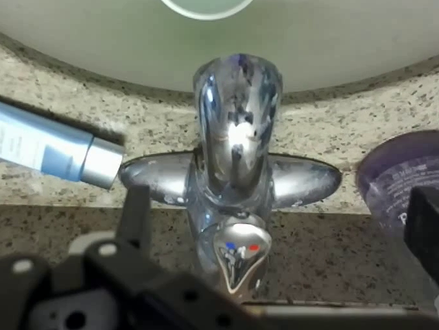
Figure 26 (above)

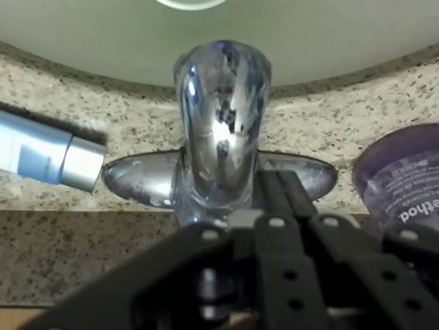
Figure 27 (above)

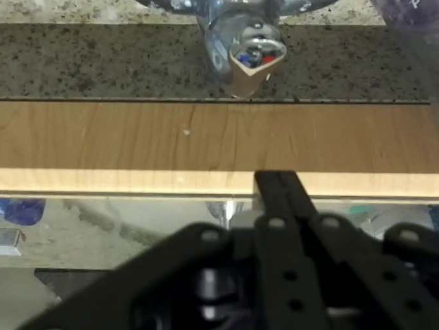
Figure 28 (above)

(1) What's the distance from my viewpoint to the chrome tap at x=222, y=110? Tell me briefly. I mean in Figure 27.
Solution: Maybe 0.200 m.
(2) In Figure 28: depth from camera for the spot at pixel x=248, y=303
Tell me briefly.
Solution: 0.127 m.
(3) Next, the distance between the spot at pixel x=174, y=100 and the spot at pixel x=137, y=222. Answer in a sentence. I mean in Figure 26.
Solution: They're about 0.189 m apart.
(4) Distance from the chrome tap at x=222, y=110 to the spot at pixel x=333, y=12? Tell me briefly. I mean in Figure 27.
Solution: roughly 0.180 m
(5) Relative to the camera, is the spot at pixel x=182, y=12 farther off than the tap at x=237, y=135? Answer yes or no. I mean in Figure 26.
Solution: yes
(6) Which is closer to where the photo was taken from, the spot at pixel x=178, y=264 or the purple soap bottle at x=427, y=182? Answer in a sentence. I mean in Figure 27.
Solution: The spot at pixel x=178, y=264 is in front.
